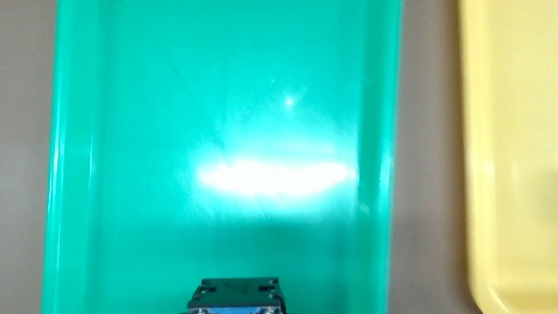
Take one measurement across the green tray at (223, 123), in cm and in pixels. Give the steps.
Actual size ≈ 24.7 cm
Edges: (51, 154), (392, 171)
Size in pixels = √((392 − 51)² + (171 − 154)²) = 341 px
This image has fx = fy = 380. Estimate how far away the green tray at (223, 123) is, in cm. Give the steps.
Depth = focal length × actual size ÷ size in pixels = 380 × 24.7 ÷ 341 = 27.5 cm
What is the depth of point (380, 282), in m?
0.266
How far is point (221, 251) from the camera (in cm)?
29.4
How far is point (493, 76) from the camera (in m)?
0.283
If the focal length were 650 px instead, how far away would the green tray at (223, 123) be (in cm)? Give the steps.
Depth = focal length × actual size ÷ size in pixels = 650 × 24.7 ÷ 341 = 47.1 cm
